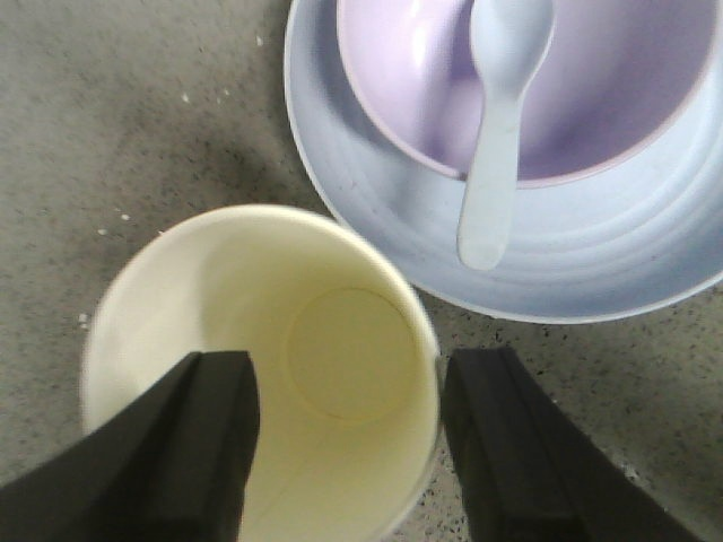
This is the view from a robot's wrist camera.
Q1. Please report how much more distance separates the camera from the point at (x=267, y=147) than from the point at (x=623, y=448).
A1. Around 40 mm.

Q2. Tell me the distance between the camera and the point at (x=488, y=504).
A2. Around 77 mm.

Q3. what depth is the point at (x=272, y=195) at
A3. Around 285 mm.

